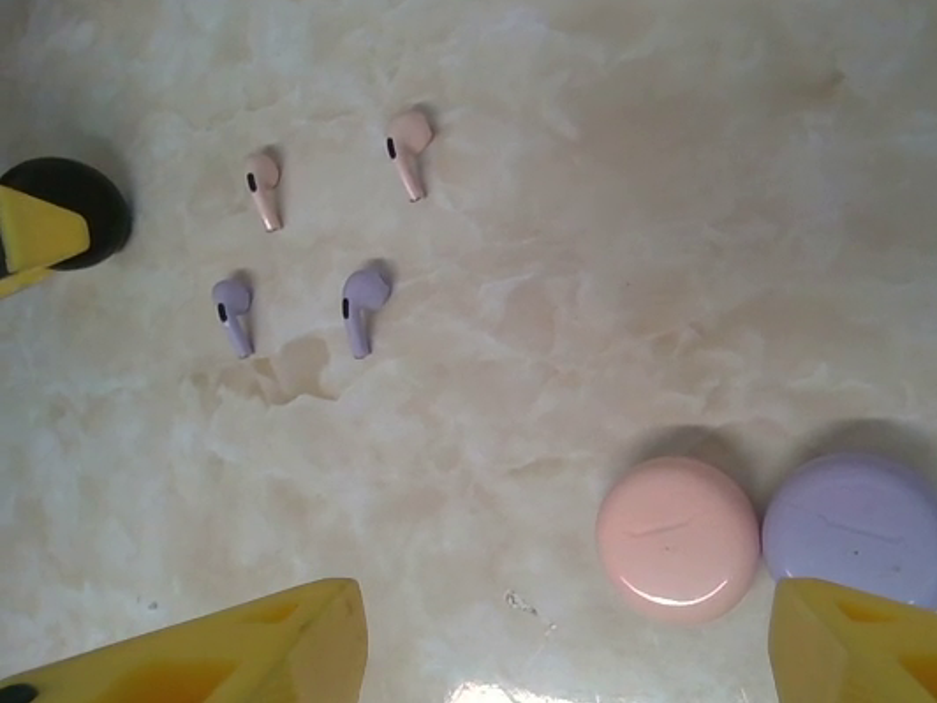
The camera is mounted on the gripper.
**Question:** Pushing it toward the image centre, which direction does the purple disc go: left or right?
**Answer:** left

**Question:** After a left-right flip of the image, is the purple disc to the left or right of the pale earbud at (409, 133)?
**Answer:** left

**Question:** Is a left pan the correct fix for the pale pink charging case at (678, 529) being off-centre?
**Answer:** no

